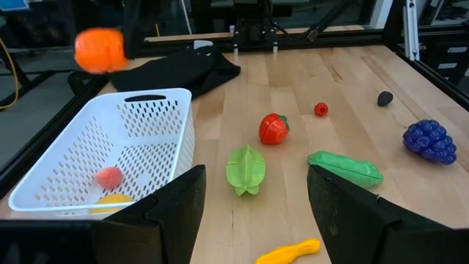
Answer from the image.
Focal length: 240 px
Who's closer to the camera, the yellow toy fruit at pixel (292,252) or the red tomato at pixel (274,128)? The yellow toy fruit is nearer the lens.
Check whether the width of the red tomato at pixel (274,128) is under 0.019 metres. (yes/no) no
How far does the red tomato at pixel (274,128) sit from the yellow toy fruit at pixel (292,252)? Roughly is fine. Roughly 17 centimetres in a straight line.
